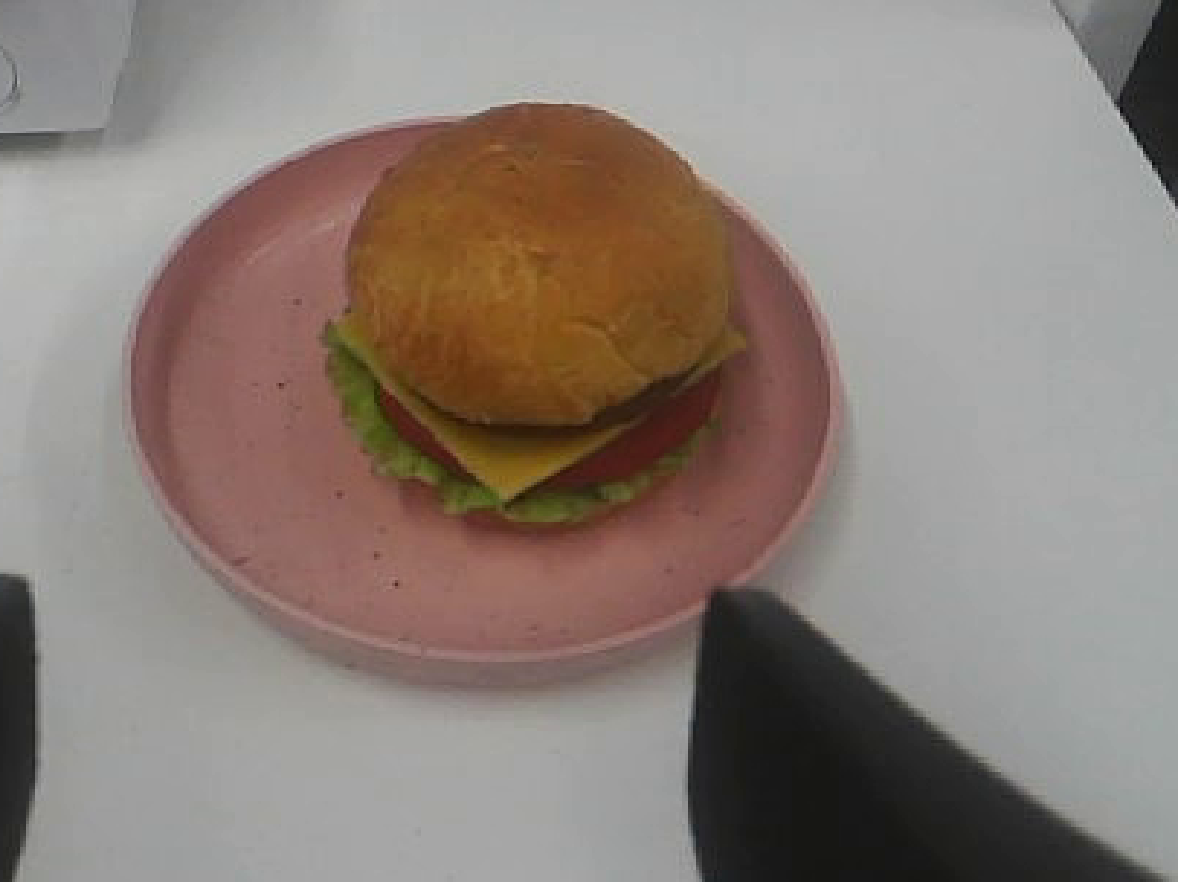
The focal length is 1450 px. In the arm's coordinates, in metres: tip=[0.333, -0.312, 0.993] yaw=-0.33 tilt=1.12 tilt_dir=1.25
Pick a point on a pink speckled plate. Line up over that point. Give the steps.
Pink speckled plate: at (248, 419)
Going straight down, the gripper lands: below the picture
Gap right in the picture ≈ -0.040 m
Gap up in the picture ≈ 0.223 m
Picture right, in the arm's axes = (cos(yaw), sin(yaw)) = (cos(-0.33), sin(-0.33)) = (0.946, -0.324)
Picture up, in the arm's axes = (-sin(yaw), cos(yaw)) = (0.324, 0.946)
Move = gap right × picture right + gap up × picture up = -0.040 × (0.946, -0.324) + 0.223 × (0.324, 0.946) = (0.034, 0.224) m
New position = tip + move = (0.333, -0.312) + (0.034, 0.224) = (0.367, -0.088) m
Length of the move = √(0.034² + 0.224²) = 0.227 m
Lined up before the move (within 0.02 m)? 0.227 ≥ 0.02, so no
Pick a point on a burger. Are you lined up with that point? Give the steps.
Burger: at (541, 294)
Going straight down, the gripper lands: below the picture
Gap right in the picture ≈ 0.037 m
Gap up in the picture ≈ 0.187 m
Picture right, in the arm's axes = (cos(yaw), sin(yaw)) = (cos(-0.33), sin(-0.33)) = (0.946, -0.324)
Picture up, in the arm's axes = (-sin(yaw), cos(yaw)) = (0.324, 0.946)
Move = gap right × picture right + gap up × picture up = 0.037 × (0.946, -0.324) + 0.187 × (0.324, 0.946) = (0.096, 0.165) m
New position = tip + move = (0.333, -0.312) + (0.096, 0.165) = (0.429, -0.147) m
Length of the move = √(0.096² + 0.165²) = 0.191 m
Lined up (within 0.02 m)? 0.191 ≥ 0.02, so no
